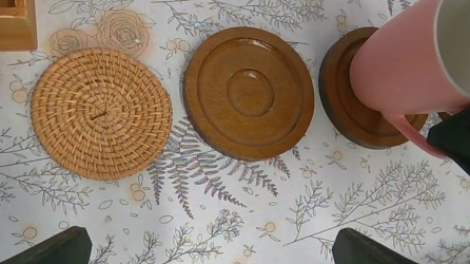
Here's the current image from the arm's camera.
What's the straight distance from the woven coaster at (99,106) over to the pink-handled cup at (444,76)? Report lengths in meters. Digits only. 0.233
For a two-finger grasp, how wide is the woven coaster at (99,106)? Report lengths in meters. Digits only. 0.098
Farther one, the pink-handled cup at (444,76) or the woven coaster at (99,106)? woven coaster
